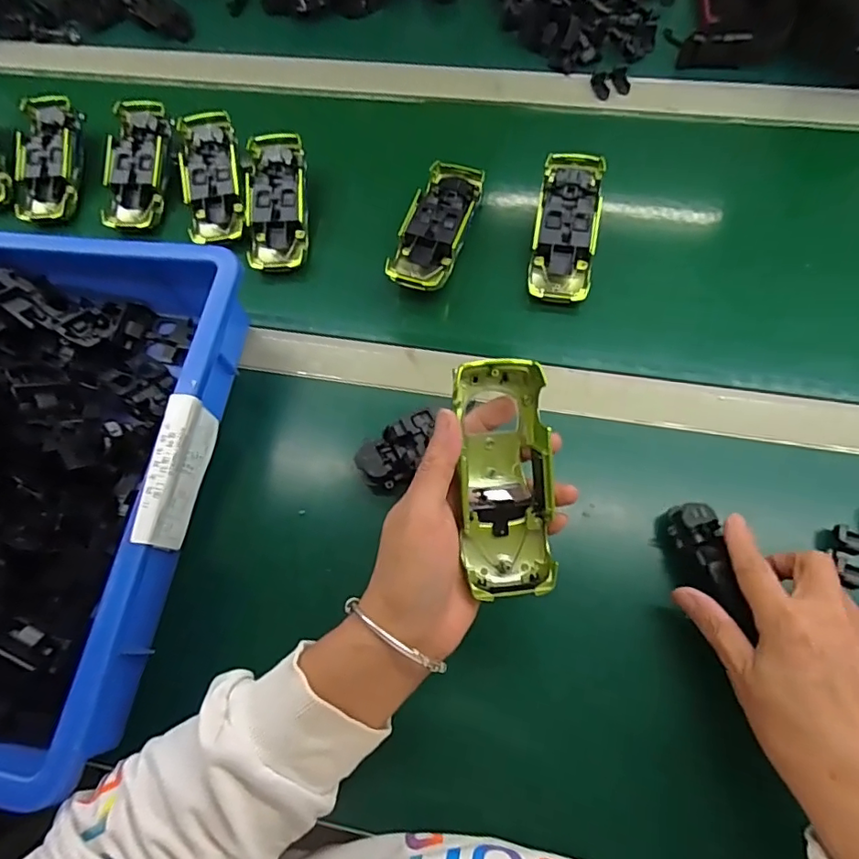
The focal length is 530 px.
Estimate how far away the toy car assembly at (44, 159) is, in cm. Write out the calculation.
Edges: (50, 94), (46, 224)
Actual size ≈ 13.3 cm
Size in pixels = √((50 − 46)² + (224 − 94)²) = 130 px
Distance from the camera = focal length × actual size ÷ size in pixels = 530 × 13.3 ÷ 130 = 54.2 cm
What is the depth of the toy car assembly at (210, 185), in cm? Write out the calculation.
Edges: (203, 112), (217, 243)
Actual size ≈ 12.9 cm
Size in pixels = √((217 − 203)² + (243 − 112)²) = 132 px
Distance from the camera = focal length × actual size ÷ size in pixels = 530 × 12.9 ÷ 132 = 51.8 cm
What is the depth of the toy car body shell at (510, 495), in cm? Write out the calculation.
Edges: (498, 359), (512, 596)
Actual size ≈ 14.0 cm
Size in pixels = √((512 − 498)² + (596 − 359)²) = 237 px
Distance from the camera = focal length × actual size ÷ size in pixels = 530 × 14.0 ÷ 237 = 31.3 cm
